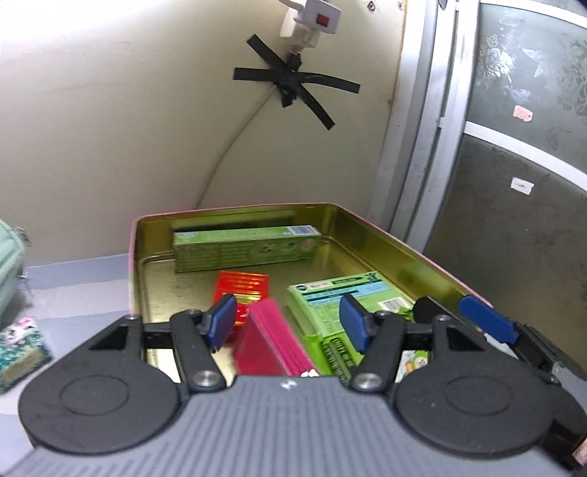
Operator: Depth of the pink tin at (235, 215) from the viewer?
Robot: about 14.0 inches
Operator: Depth of the pink pouch at (268, 341) from the viewer?
Robot: about 6.3 inches
Operator: Depth of the green snack pack at (330, 352) from the viewer?
Robot: about 8.1 inches
Operator: Depth of the spot at (232, 47) from the viewer?
Robot: about 11.3 inches
Operator: Depth of the green toothpaste box at (244, 250) from the viewer?
Robot: about 13.3 inches
Operator: Depth of the frosted sliding door at (514, 202) from the viewer?
Robot: about 12.4 inches
Operator: Under 20 inches from the camera, the red packet at (242, 288)? Return a boolean.
Robot: true
Operator: Can you tell how far the spot at (76, 153) is from the camera?
Robot: about 9.7 inches
